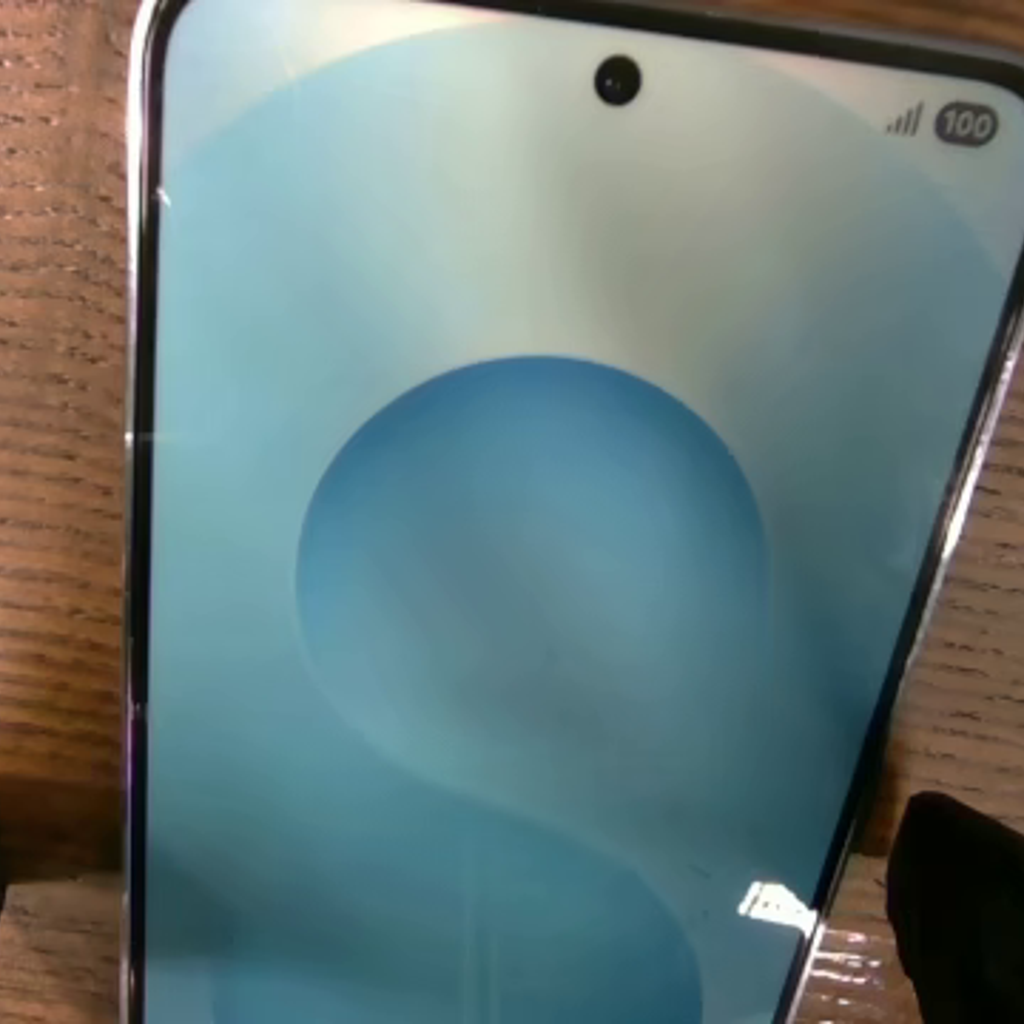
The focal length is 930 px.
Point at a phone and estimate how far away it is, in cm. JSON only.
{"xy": [590, 257], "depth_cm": 7.5}
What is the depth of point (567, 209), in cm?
7.4
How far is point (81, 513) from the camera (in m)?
0.086
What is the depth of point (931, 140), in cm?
7.4
